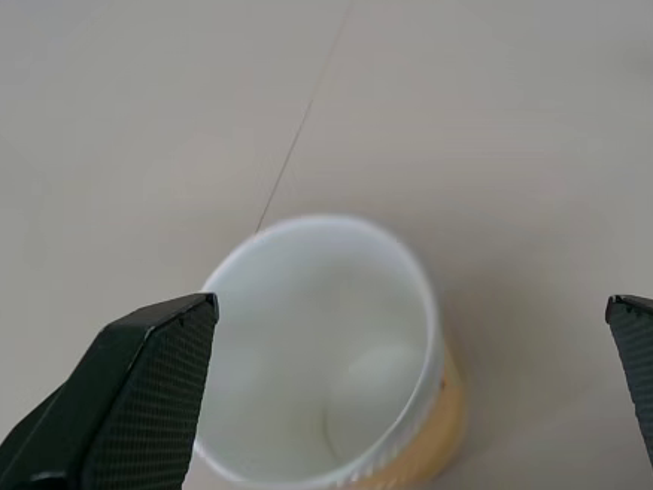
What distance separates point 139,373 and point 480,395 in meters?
0.164

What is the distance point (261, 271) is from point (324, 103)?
0.540 ft

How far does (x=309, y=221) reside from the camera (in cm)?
16.9

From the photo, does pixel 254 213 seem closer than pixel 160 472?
No

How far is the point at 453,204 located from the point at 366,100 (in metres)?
0.083

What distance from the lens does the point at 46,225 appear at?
0.371 meters

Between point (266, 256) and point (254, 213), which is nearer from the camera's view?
point (266, 256)

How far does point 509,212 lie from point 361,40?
14.0 centimetres

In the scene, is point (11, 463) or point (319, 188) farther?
point (319, 188)

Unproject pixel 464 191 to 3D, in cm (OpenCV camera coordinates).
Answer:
(6.0, -2.3, 25.6)

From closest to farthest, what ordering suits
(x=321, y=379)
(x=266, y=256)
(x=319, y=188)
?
(x=266, y=256), (x=321, y=379), (x=319, y=188)

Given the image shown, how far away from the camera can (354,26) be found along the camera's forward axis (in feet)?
1.092

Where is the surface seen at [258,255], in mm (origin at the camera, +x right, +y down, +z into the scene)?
(-20, 3, 173)

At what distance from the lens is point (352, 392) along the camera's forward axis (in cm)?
22.9

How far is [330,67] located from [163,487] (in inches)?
11.11

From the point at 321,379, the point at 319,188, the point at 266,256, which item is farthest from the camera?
the point at 319,188

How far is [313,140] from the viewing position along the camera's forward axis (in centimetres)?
30.8

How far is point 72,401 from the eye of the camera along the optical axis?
65 millimetres

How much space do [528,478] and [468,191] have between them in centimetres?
12.2

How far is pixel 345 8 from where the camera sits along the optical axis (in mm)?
343

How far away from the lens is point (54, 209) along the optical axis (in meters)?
0.374

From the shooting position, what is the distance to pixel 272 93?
0.337 metres

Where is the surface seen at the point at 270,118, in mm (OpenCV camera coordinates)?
(-31, -70, 328)
